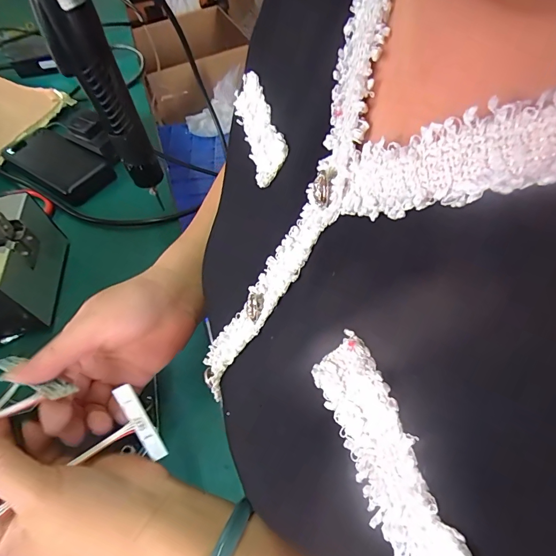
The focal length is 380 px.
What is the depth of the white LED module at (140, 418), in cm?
24.3
